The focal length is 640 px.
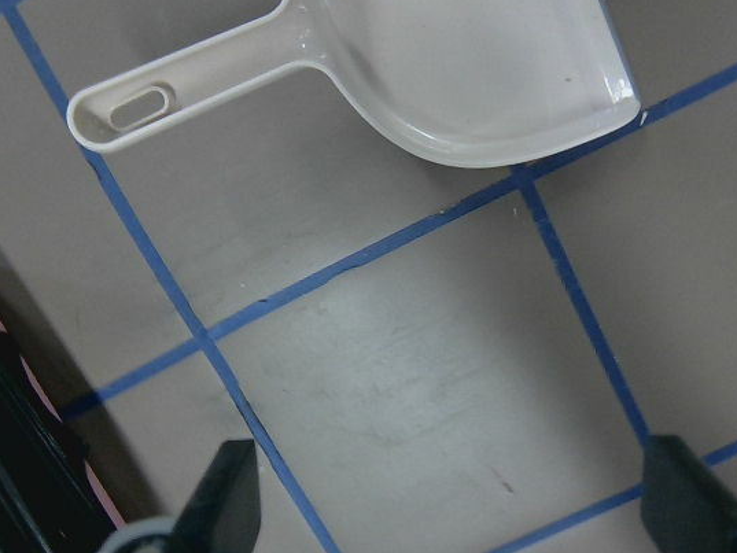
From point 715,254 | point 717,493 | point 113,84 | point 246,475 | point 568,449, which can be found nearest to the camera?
point 717,493

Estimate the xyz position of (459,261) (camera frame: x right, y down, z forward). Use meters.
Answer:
(0.059, -0.010, 0.419)

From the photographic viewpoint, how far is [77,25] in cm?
40.5

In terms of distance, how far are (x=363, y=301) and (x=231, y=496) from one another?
30.9 cm

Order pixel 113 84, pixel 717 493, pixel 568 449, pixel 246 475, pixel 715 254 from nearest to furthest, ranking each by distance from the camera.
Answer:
pixel 717 493 < pixel 246 475 < pixel 113 84 < pixel 715 254 < pixel 568 449

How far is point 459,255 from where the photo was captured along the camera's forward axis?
16.48 inches

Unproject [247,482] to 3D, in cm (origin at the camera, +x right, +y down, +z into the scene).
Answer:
(-2.5, 4.3, 13.5)

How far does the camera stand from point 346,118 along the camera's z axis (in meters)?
0.406

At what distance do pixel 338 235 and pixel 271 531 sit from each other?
0.225 metres

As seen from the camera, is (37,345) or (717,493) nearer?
(717,493)

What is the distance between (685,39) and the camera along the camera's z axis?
38.2 centimetres

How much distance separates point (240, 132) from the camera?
0.412 meters

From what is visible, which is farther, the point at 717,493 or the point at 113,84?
the point at 113,84

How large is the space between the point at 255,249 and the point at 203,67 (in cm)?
12.4

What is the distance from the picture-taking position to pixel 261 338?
440 mm

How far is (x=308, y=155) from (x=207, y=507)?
32.1 centimetres

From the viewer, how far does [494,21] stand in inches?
15.07

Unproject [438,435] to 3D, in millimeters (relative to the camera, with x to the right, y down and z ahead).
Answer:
(49, 112, 446)

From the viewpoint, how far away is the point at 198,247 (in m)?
0.430

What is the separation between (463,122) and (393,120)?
0.142 ft

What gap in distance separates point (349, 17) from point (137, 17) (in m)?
0.129

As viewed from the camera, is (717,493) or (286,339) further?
(286,339)

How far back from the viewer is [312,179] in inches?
16.33
